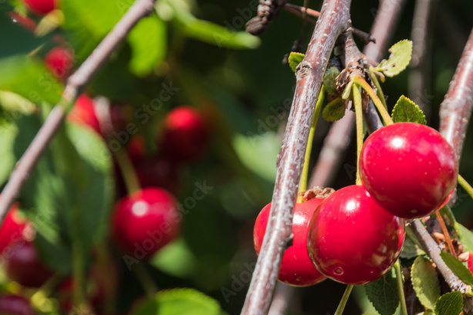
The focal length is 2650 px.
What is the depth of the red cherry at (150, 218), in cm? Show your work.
Endpoints: (146, 187), (146, 256)
Actual span ≈ 2.1 cm
Span in pixels = 256 − 187 = 69 px
Distance from the camera = focal length × actual span / span in pixels = 2650 × 2.1 / 69 = 80.7 cm
